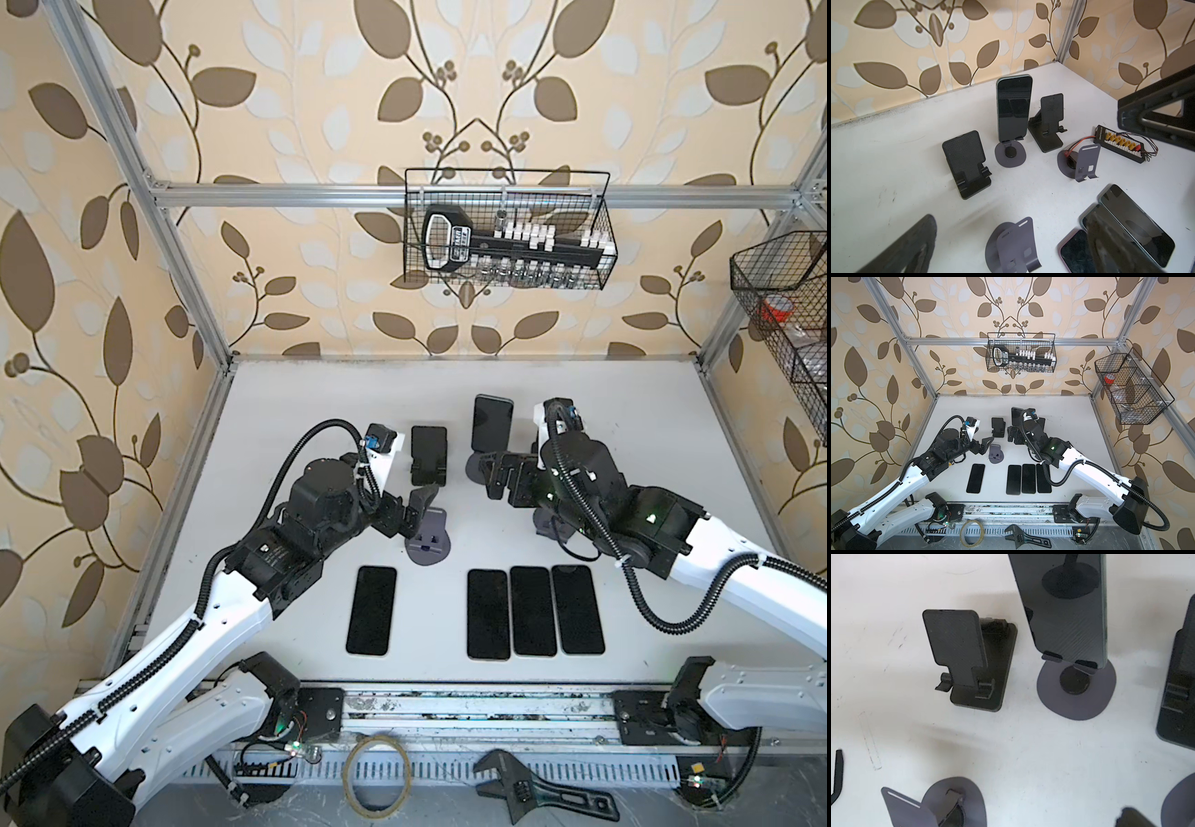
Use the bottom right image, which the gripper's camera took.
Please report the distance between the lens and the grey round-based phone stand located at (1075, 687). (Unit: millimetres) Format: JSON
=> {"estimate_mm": 361}
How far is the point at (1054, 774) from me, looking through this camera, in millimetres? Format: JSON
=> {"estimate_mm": 344}
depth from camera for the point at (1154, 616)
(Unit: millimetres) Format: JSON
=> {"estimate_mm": 371}
